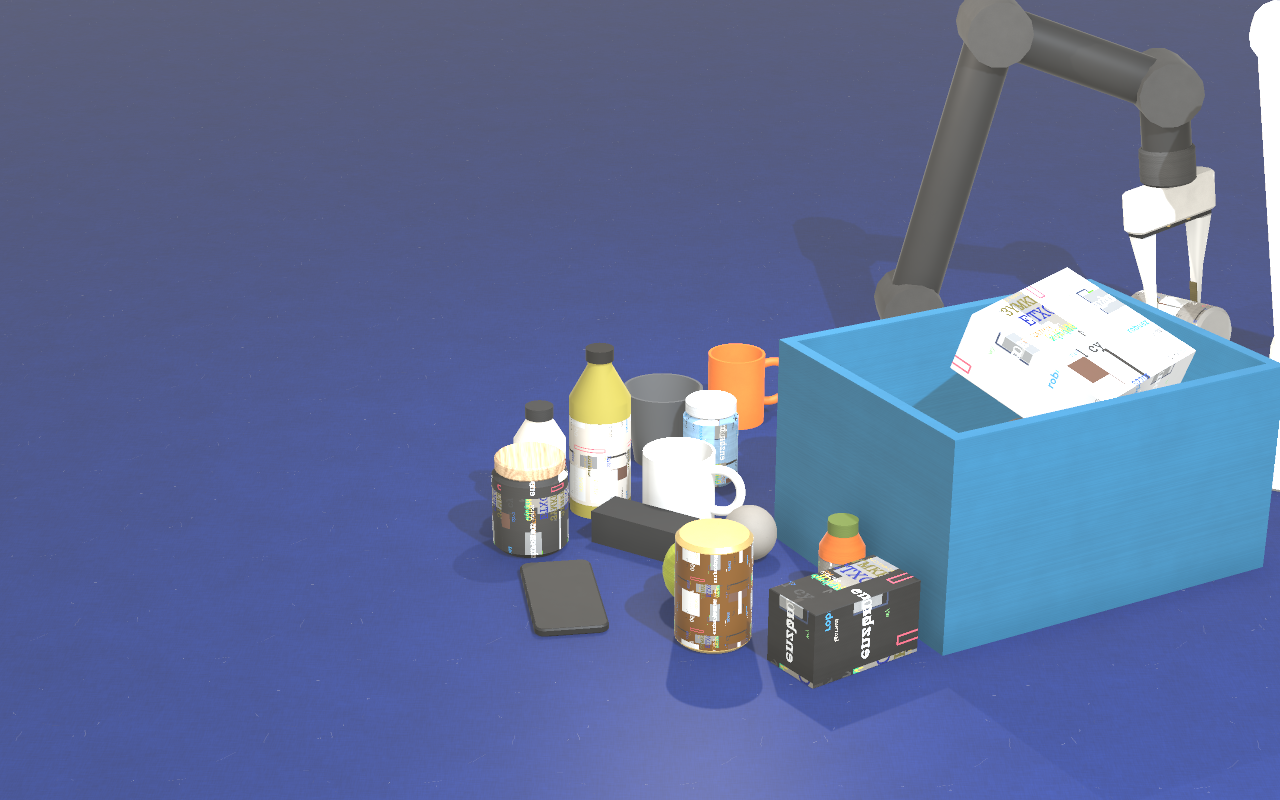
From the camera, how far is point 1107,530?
221.1cm

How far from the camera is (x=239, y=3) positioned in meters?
4.84

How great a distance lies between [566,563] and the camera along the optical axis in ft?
7.62

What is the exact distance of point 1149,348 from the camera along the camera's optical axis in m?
2.28

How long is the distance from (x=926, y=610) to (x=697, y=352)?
80.9 centimetres

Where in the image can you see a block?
(636, 527)

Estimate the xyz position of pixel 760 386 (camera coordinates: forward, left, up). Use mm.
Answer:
(2666, -140, 16)

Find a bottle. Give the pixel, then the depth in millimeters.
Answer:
(599, 434), 2403 millimeters

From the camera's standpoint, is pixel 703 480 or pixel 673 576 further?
pixel 703 480

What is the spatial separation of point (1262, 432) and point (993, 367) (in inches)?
10.96

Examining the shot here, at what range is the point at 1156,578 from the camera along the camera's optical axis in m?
2.27

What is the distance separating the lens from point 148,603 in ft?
7.39

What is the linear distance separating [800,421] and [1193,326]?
1.385ft

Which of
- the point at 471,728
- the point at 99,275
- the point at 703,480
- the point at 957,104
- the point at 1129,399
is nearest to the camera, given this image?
the point at 471,728

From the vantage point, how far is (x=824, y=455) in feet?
7.49

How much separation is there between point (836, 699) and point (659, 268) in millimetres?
1236

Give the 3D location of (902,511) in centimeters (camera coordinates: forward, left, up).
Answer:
(217.5, -24.9, -10.6)

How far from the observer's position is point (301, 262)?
10.625 ft

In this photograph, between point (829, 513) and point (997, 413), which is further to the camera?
point (997, 413)
